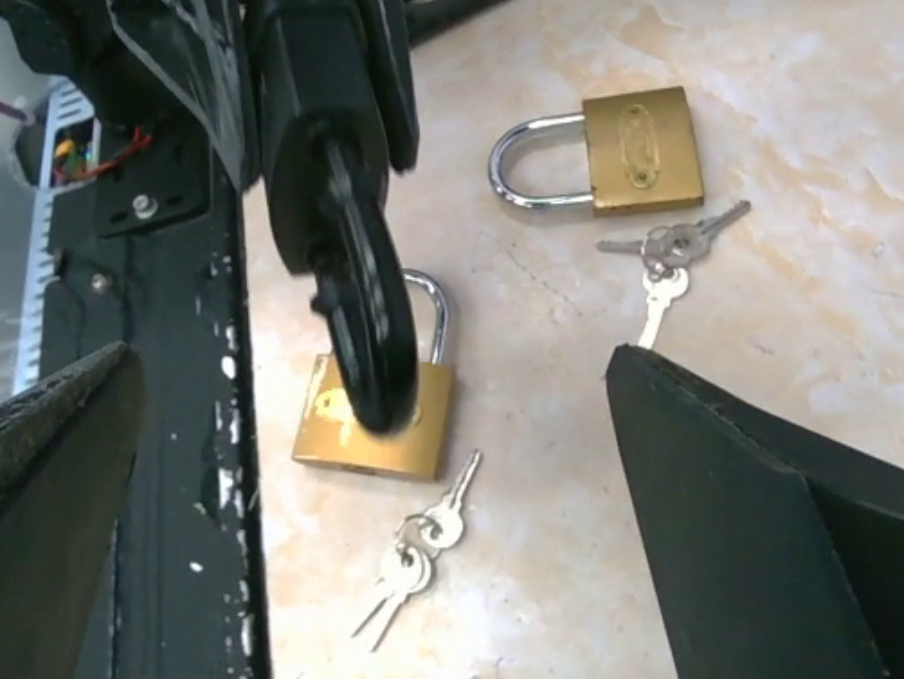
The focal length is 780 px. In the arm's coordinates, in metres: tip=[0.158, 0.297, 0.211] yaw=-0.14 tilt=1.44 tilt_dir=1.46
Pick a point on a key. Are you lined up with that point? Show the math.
Key: pixel (406, 571)
Where the gripper would land if lowered straight down: (383, 359)
Error right in the picture ≈ -0.043 m (measured parallel to the ground, though from here the point appears right of the landing spot)
Error up in the picture ≈ -0.001 m
Picture right, in the arm's axes = (cos(yaw), sin(yaw)) = (cos(-0.14), sin(-0.14)) = (0.990, -0.140)
Picture up, in the arm's axes = (-sin(yaw), cos(yaw)) = (0.140, 0.990)
Move = error right × picture right + error up × picture up = -0.043 × (0.990, -0.140) + (-0.001) × (0.140, 0.990) = (-0.043, 0.005) m
Goal = tip + move = (0.158, 0.297) + (-0.043, 0.005) = (0.115, 0.302) m
Distance to move = √((-0.043)² + 0.005²) = 0.043 m
Lined up (within 0.02 m)? 0.043 ≥ 0.02, so no
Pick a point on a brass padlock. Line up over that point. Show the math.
Brass padlock: pixel (640, 128)
Where the gripper would land if lowered straight down: (383, 359)
Error right in the picture ≈ 0.081 m
Error up in the picture ≈ 0.191 m
Picture right, in the arm's axes = (cos(yaw), sin(yaw)) = (cos(-0.14), sin(-0.14)) = (0.990, -0.140)
Picture up, in the arm's axes = (-sin(yaw), cos(yaw)) = (0.140, 0.990)
Move = error right × picture right + error up × picture up = 0.081 × (0.990, -0.140) + 0.191 × (0.140, 0.990) = (0.107, 0.178) m
Goal = tip + move = (0.158, 0.297) + (0.107, 0.178) = (0.265, 0.475) m
Distance to move = √(0.107² + 0.178²) = 0.208 m
Lined up already (within 0.02 m)? 0.208 ≥ 0.02, so no
